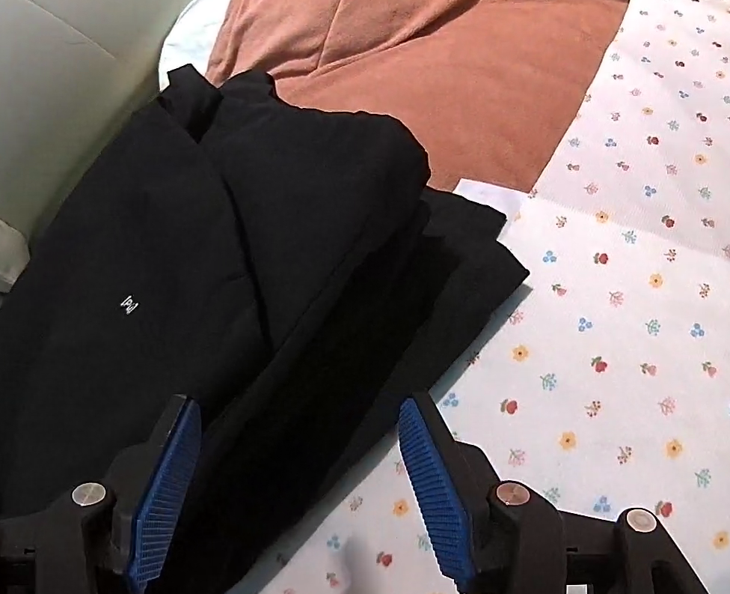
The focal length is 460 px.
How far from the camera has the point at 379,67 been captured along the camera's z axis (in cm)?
30.1

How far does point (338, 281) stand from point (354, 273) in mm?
10

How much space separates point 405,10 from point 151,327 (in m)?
0.31

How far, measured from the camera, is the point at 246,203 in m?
0.21

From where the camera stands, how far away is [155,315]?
0.622ft

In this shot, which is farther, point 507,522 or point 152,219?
point 152,219

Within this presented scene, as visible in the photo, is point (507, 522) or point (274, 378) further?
point (274, 378)

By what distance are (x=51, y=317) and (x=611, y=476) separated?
0.29 m

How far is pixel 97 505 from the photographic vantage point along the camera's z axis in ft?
0.22

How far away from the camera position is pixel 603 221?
19.0 centimetres

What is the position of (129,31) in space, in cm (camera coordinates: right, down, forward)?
(-29.5, -34.9, 47.3)

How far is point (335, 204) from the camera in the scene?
18.6 cm

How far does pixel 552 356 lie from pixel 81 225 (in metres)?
0.27

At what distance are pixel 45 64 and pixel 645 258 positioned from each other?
62.5 cm

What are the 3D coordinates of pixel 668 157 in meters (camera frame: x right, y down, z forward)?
(0.151, -0.065, 0.183)

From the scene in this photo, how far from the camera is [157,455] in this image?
0.283 feet

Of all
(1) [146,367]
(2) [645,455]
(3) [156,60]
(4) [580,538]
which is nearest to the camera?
(4) [580,538]

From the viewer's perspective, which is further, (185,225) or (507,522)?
(185,225)

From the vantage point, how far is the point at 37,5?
0.38 m

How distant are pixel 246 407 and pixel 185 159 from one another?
0.492ft

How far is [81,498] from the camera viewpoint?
0.07 m

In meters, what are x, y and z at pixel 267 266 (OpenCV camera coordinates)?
(-0.039, -0.012, 0.182)

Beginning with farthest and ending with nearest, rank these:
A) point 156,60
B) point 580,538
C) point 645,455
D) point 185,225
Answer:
point 156,60
point 185,225
point 645,455
point 580,538
